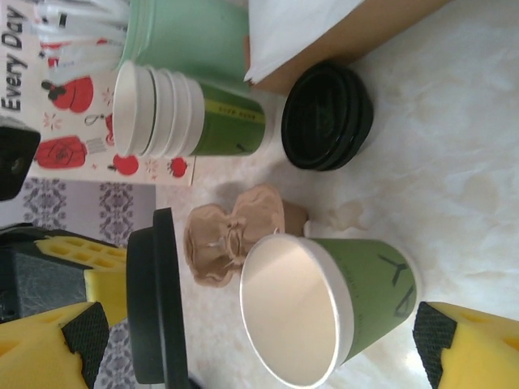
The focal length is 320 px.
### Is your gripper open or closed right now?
It's open.

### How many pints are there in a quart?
Two pints.

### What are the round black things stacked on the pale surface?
Cup lids.

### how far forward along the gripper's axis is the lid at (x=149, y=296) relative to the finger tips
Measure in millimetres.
25 mm

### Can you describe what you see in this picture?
Your yellow and black gripper is over a pale marbled surface with green and white paper cups, black lids, a brown cardboard cup carrier and a wall with red food drawings behind them.

